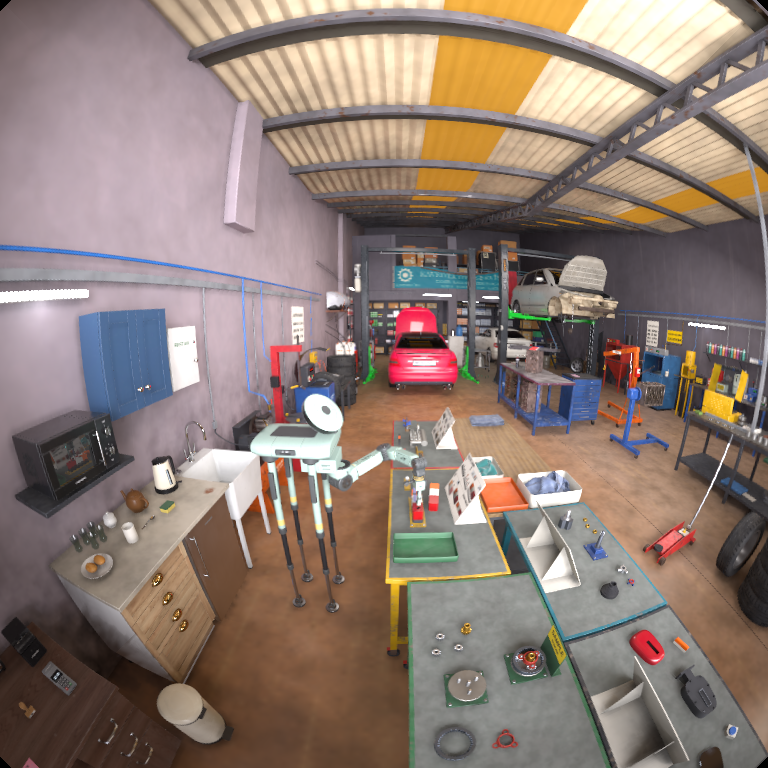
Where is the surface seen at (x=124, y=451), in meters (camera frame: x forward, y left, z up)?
(1.605, 1.702, -0.443)

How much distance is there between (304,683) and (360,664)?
36.7cm

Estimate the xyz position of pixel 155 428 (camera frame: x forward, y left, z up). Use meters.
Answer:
(1.955, 1.688, -0.329)

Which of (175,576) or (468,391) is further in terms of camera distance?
(468,391)

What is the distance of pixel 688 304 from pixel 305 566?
924.4 cm

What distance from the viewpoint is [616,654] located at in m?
0.680

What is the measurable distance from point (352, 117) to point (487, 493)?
170.41 inches

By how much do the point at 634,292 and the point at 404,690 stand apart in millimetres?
10637

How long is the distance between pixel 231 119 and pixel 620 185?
6121mm

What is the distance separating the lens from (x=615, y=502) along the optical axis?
2883 mm

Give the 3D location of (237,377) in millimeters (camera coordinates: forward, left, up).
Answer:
(3343, 1632, 72)

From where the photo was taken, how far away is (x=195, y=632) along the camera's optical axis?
1.294 m

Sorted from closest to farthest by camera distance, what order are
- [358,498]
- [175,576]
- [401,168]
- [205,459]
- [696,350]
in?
1. [175,576]
2. [205,459]
3. [358,498]
4. [401,168]
5. [696,350]

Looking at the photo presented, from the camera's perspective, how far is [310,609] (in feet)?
6.159

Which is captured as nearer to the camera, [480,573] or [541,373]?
[480,573]

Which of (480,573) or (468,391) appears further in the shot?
(468,391)

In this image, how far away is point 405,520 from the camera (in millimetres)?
1762

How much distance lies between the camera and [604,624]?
0.842 metres

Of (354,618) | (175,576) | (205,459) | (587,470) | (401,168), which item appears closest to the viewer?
(175,576)

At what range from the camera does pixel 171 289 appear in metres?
2.094

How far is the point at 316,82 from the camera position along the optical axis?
7.491ft

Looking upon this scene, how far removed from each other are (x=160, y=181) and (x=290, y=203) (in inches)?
132.32

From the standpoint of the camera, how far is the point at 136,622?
878 millimetres
